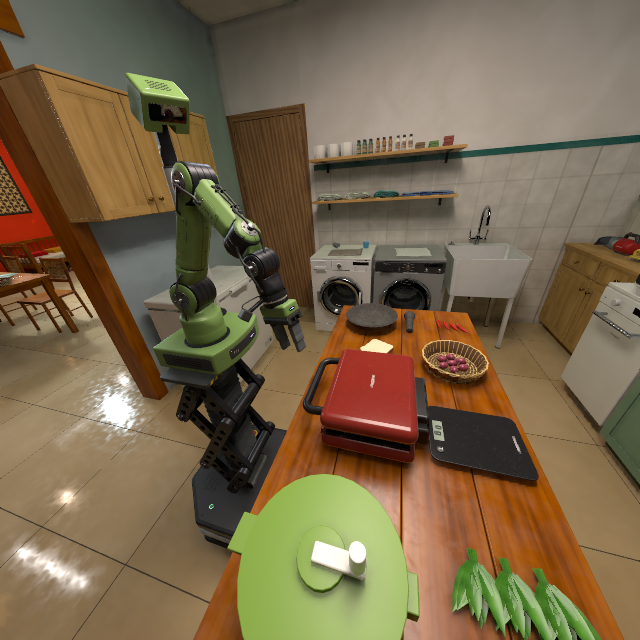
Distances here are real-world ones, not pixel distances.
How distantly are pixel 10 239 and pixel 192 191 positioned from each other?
8.487 m

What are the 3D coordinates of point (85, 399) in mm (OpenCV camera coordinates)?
(-1998, 677, 2132)

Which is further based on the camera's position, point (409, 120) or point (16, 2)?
point (409, 120)

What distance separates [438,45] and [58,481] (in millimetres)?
4024

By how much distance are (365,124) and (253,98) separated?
3.729 feet

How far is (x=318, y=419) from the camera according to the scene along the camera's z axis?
0.733 meters

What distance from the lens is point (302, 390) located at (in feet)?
6.760

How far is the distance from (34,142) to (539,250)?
369.0 cm

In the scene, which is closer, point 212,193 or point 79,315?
point 212,193

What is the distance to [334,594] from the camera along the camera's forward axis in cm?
32.1

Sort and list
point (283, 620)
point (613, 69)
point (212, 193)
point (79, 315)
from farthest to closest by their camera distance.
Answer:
point (79, 315)
point (613, 69)
point (212, 193)
point (283, 620)

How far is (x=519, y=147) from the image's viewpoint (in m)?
2.087

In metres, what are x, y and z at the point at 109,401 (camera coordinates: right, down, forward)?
(-1.760, 0.682, 2.093)

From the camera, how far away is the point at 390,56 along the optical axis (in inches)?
80.56

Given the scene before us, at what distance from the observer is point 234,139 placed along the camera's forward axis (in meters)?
2.657

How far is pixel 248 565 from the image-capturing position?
0.351 meters

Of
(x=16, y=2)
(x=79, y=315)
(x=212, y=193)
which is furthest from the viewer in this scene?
(x=79, y=315)

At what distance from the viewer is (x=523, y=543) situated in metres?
0.462

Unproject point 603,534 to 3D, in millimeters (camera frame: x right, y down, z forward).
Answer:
(1293, 978, 1141)

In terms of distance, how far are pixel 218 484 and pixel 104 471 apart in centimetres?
93.4

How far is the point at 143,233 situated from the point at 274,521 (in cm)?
211.7

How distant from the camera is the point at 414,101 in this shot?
7.009 feet

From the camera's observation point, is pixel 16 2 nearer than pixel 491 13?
Yes
